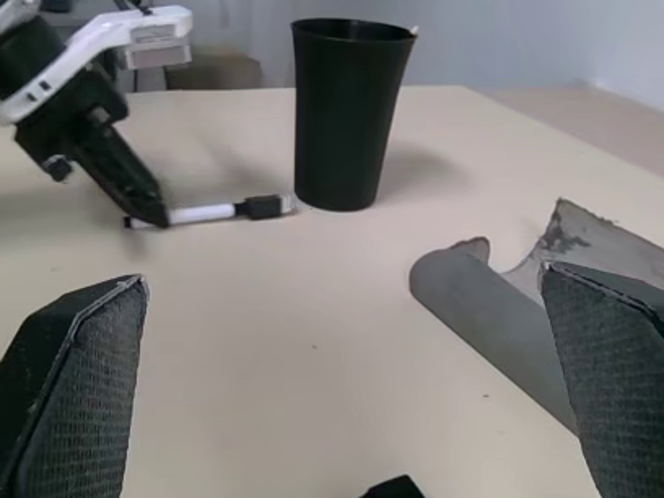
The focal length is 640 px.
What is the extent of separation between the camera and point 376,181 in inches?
18.00

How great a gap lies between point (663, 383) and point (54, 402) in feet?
0.217

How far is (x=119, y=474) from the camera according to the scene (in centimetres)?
8.3

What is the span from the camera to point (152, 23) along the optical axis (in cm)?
35.3

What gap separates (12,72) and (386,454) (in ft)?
0.891

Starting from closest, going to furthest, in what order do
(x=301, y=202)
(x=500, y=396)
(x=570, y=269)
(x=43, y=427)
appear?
(x=43, y=427) → (x=570, y=269) → (x=500, y=396) → (x=301, y=202)

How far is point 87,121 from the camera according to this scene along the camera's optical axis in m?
0.352

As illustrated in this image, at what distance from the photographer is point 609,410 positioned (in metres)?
0.085

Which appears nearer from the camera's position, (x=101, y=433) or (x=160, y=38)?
(x=101, y=433)

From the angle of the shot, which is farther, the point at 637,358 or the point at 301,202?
the point at 301,202

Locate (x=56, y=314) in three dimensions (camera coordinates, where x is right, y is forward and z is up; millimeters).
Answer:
(-34, 77, -8)

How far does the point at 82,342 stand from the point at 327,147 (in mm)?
357

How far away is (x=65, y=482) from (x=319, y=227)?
374mm

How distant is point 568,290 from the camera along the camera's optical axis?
0.098 metres

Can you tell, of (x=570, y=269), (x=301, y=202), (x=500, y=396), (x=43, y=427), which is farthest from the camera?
(x=301, y=202)

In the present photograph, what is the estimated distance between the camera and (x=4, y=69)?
32.9 cm

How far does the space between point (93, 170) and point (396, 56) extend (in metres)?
0.192

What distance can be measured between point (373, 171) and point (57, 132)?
205 mm

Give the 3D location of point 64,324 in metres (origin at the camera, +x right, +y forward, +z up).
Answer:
(-0.032, 0.074, -0.009)

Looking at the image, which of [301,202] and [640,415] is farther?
[301,202]

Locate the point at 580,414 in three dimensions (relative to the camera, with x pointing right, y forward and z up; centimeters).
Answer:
(3.5, 9.3, -2.3)

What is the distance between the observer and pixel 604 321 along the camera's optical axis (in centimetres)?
8.7

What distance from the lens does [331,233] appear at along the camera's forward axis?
429 mm
